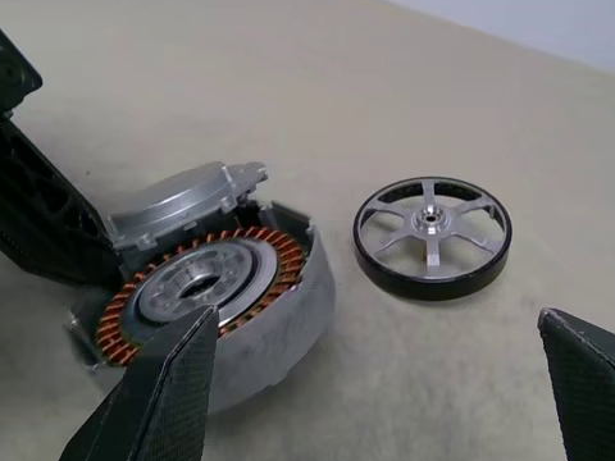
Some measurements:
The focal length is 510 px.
From the lens, the grey lid near (182, 197) is about 19.1cm away.
The distance between the lens and the spot at pixel (40, 411) is 18.3cm.
The camera is separated from the bright spoked rotor near (434, 236) by 25.5cm.
